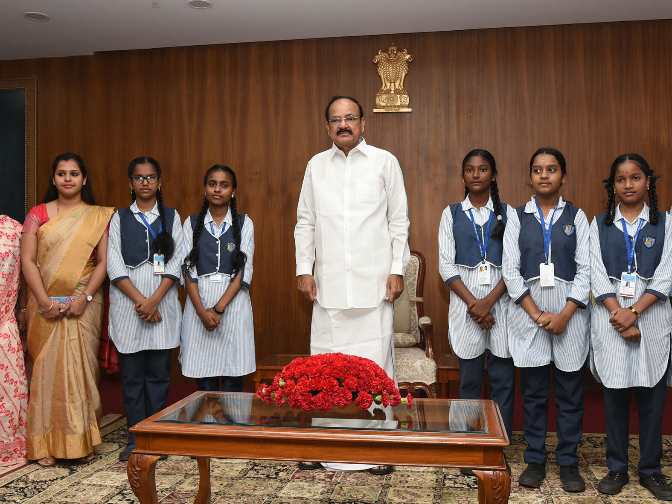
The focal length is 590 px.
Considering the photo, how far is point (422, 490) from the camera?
8.97ft

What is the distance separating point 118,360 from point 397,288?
1.69 meters

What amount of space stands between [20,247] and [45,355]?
61cm

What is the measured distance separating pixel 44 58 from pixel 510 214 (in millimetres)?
4612

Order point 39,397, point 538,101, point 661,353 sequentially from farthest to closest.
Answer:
point 538,101
point 39,397
point 661,353

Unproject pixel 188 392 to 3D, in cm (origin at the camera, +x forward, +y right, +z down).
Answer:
(485, -121, 115)

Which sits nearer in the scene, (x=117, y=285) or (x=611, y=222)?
(x=611, y=222)

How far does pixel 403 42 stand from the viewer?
4.75 metres

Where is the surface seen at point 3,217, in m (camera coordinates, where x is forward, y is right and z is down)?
(3.33, -1.85, -0.19)

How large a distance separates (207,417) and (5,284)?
172cm

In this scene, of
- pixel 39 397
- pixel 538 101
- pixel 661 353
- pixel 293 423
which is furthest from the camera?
pixel 538 101

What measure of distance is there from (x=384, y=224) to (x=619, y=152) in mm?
2492

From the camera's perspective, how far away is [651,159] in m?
4.46

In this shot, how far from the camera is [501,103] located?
4653 mm

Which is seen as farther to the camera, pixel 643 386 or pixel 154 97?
pixel 154 97

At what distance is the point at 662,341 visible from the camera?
261 centimetres

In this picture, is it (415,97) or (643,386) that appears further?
(415,97)

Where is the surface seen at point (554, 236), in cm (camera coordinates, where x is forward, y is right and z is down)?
(276, 105, -8)

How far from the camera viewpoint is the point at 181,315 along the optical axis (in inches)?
140

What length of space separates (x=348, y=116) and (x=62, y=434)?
2277mm

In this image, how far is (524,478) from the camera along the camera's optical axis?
2.73 meters

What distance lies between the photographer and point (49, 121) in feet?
17.8

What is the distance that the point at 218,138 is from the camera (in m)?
5.08
